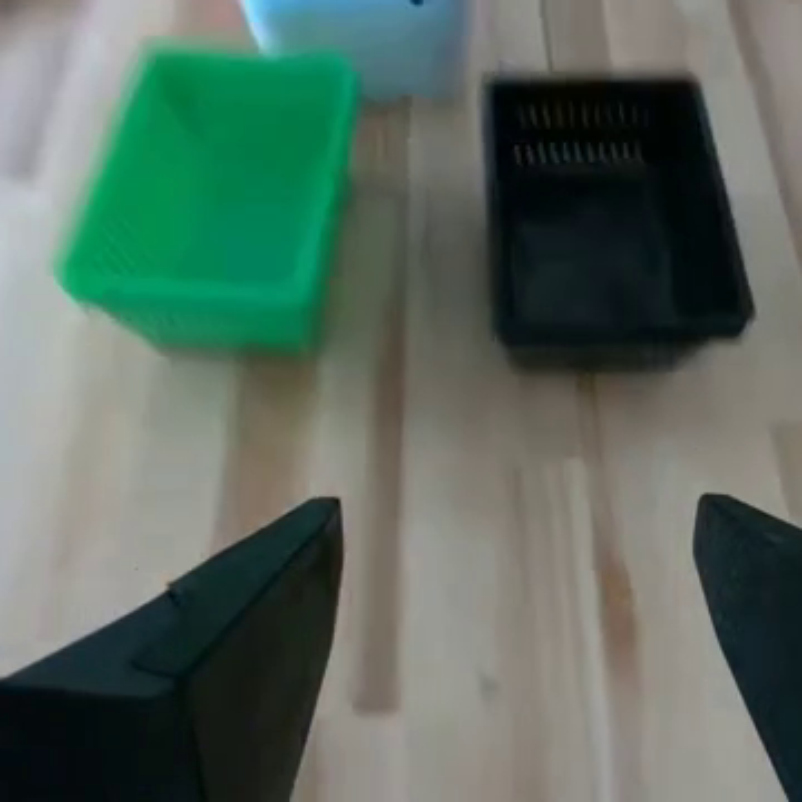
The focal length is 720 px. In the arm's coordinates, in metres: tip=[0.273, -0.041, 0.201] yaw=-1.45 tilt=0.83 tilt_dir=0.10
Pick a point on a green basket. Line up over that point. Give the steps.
Green basket: pixel (203, 241)
Spot straight below the gripper: (481, 692)
Offset right in the image ≈ -0.154 m
Offset up in the image ≈ 0.237 m
Image right, in the arm's axes = (cos(yaw), sin(yaw)) = (cos(-1.45), sin(-1.45)) = (0.121, -0.993)
Image up, in the arm's axes = (-sin(yaw), cos(yaw)) = (0.993, 0.121)
Move = offset right × image right + offset up × image up = -0.154 × (0.121, -0.993) + 0.237 × (0.993, 0.121) = (0.217, 0.182) m
Goal = tip + move = (0.273, -0.041) + (0.217, 0.182) = (0.490, 0.141) m
Length of the move = √(0.217² + 0.182²) = 0.283 m
Already lined up (within 0.02 m)? 0.283 ≥ 0.02, so no
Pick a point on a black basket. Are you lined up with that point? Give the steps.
Black basket: pixel (615, 255)
Spot straight below the gripper: (481, 692)
Offset right in the image ≈ 0.078 m
Offset up in the image ≈ 0.229 m
Image right, in the arm's axes = (cos(yaw), sin(yaw)) = (cos(-1.45), sin(-1.45)) = (0.121, -0.993)
Image up, in the arm's axes = (-sin(yaw), cos(yaw)) = (0.993, 0.121)
Move = offset right × image right + offset up × image up = 0.078 × (0.121, -0.993) + 0.229 × (0.993, 0.121) = (0.237, -0.050) m
Goal = tip + move = (0.273, -0.041) + (0.237, -0.050) = (0.510, -0.091) m
Length of the move = √(0.237² + (-0.050)²) = 0.242 m
Lined up (within 0.02 m)? 0.242 ≥ 0.02, so no
